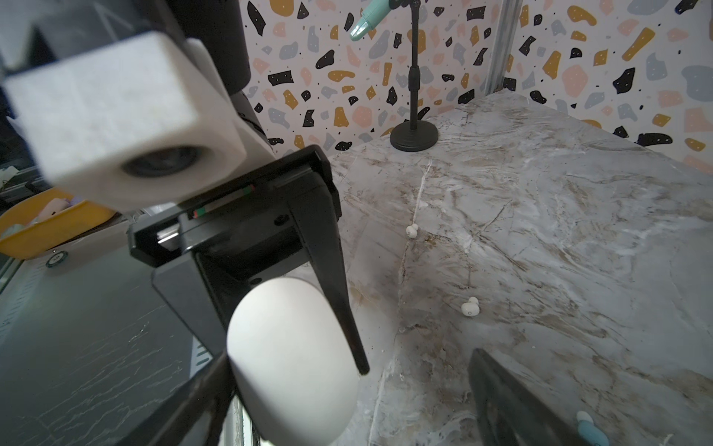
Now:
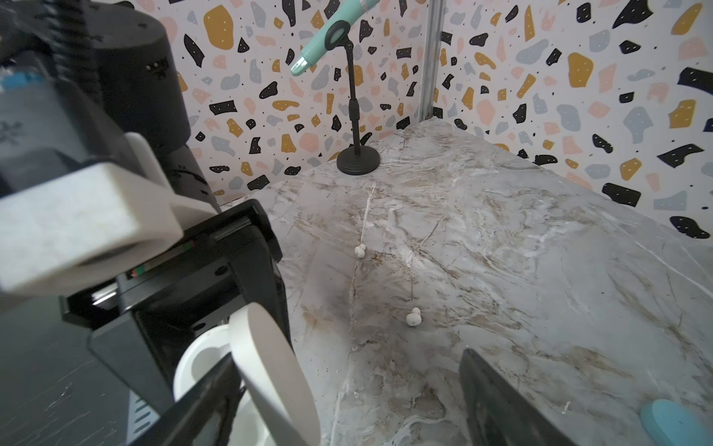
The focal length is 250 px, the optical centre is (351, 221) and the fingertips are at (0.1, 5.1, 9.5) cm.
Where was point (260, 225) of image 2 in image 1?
[322, 173]
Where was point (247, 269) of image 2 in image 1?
[308, 220]
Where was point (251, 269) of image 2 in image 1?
[312, 220]
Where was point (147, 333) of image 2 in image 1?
[207, 276]
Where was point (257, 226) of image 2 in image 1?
[320, 173]
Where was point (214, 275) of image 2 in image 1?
[273, 224]
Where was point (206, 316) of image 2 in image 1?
[262, 271]
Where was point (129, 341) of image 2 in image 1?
[190, 282]
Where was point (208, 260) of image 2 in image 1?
[269, 205]
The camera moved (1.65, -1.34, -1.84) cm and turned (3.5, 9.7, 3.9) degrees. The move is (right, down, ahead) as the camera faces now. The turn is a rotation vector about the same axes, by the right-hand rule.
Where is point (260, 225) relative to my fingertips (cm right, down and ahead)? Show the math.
Match in image 1: (322, 173)
Lens distortion: small, but non-square pixels can throw off triangulation
Estimated depth ≈ 15.5 cm
Right of the camera = (x - centre x) * depth / focal length = (260 - 351) * 15.5 / 250 = -5.6 cm
Down from the camera = (y - centre y) * depth / focal length = (225 - 221) * 15.5 / 250 = 0.2 cm
From the fingertips = (right, down, depth) - fingertips = (-5.6, 0.2, 15.5) - (0.1, 5.1, 9.5) = (-5.7, -4.9, 6.0) cm
Would the fingertips close on that exact spot? no
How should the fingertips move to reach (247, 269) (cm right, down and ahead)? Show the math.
Match in image 1: (308, 220)
Lens distortion: small, but non-square pixels can throw off triangulation
Estimated depth ≈ 13.2 cm
Right of the camera = (x - centre x) * depth / focal length = (247 - 351) * 13.2 / 250 = -5.5 cm
Down from the camera = (y - centre y) * depth / focal length = (269 - 221) * 13.2 / 250 = 2.5 cm
From the fingertips = (right, down, depth) - fingertips = (-5.5, 2.5, 13.2) - (0.1, 5.1, 9.5) = (-5.6, -2.6, 3.7) cm
Would the fingertips close on that exact spot? no
